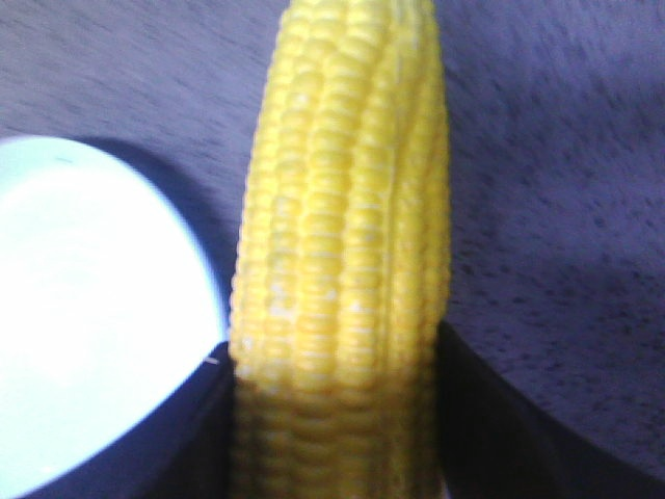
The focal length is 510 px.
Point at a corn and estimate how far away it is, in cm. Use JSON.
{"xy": [340, 281], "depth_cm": 9.2}
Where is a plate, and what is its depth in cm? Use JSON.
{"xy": [111, 316], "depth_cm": 21.8}
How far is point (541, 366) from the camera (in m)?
0.17
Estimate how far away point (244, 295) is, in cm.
9.9
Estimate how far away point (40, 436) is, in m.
0.23
